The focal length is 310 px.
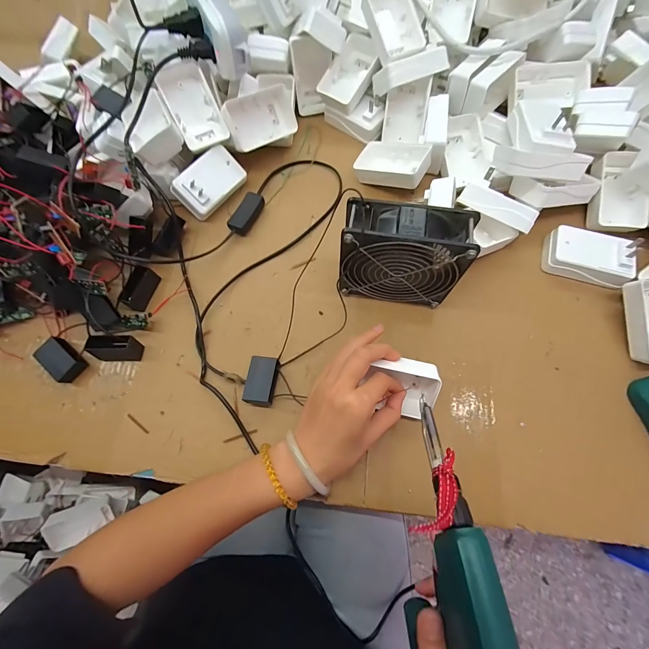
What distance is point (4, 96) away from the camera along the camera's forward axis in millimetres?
424

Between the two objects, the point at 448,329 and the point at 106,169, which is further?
the point at 106,169

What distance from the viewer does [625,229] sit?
38.8 cm

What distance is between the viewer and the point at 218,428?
33.0cm

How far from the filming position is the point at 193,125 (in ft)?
1.355

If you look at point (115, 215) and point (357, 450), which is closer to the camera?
point (357, 450)

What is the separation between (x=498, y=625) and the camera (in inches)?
7.18

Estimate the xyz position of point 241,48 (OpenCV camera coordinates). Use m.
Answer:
(-0.093, -0.310, 0.353)

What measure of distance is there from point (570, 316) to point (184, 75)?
55.0 cm

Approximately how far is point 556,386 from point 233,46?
1.694 ft

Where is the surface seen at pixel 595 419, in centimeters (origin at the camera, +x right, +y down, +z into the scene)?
(28.1, 9.9, 32.5)

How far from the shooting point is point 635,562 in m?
0.808

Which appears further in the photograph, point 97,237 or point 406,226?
point 97,237

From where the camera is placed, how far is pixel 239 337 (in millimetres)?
365

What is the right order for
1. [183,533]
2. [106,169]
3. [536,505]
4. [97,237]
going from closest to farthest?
[183,533], [536,505], [97,237], [106,169]

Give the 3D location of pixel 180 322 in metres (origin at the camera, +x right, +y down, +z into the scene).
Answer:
(-0.168, -0.002, 0.368)

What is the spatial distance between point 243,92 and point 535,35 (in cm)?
37.6

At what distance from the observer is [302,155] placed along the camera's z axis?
1.507ft

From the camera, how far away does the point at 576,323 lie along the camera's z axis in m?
0.360

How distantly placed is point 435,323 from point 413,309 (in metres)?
0.030

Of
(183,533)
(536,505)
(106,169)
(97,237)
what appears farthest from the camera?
(106,169)

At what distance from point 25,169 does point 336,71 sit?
433mm

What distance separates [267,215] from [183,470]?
0.320m
